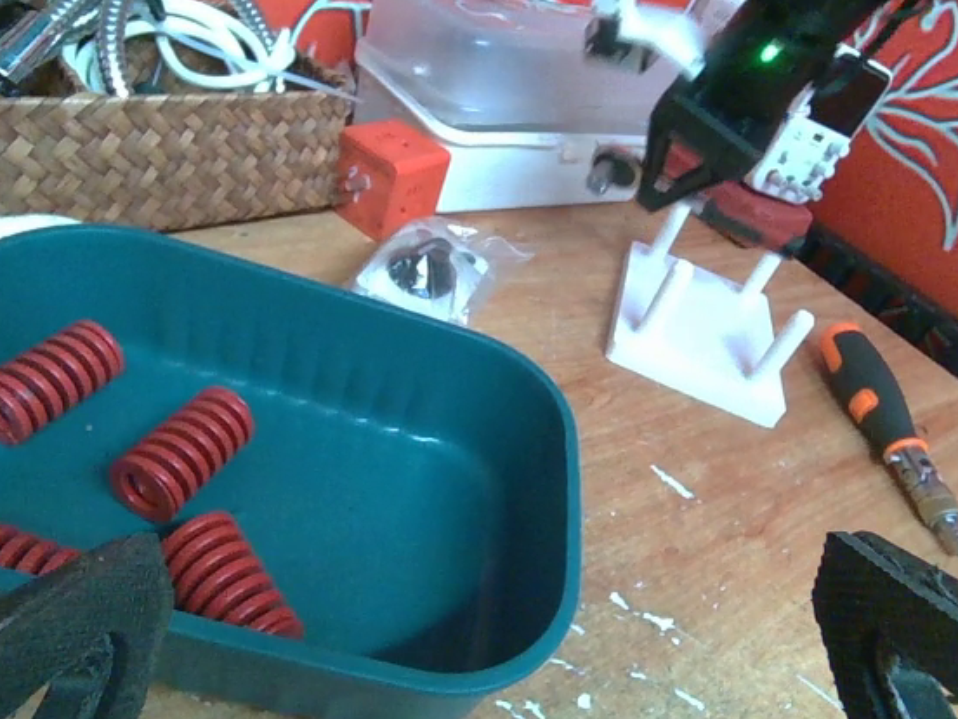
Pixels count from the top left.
Estimate the left/right move needed to align the gripper with the tray at (401,492). No need to be exact.

0.04 m to the left or so.

Estimate the left/right move needed to align the gripper with the wicker basket at (167,162). No need to be exact.

0.18 m to the left or so.

Estimate the left/right move needed to align the gripper with the large red spring at (35,388). No need to be exact.

0.18 m to the left or so.

